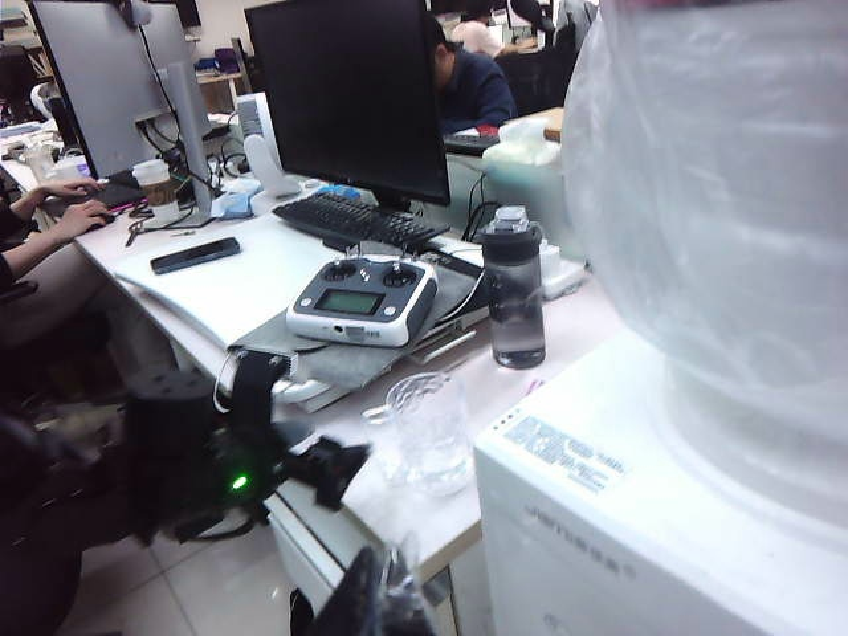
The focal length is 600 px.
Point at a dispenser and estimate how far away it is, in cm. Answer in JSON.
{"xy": [596, 531], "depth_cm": 28.7}
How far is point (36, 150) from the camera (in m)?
2.325
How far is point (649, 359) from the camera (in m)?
0.393
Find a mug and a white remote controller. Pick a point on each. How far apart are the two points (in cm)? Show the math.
Mug: at (427, 429), depth ~ 67.9 cm
White remote controller: at (361, 302), depth ~ 75.6 cm
Offset across the image ~ 16.8 cm
Depth offset = 75.6 - 67.9 = 7.7 cm
Distance = sqrt(offset across the image**2 + depth offset**2) = sqrt(16.8**2 + 7.7**2) = 18.5 cm
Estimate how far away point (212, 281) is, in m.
1.057
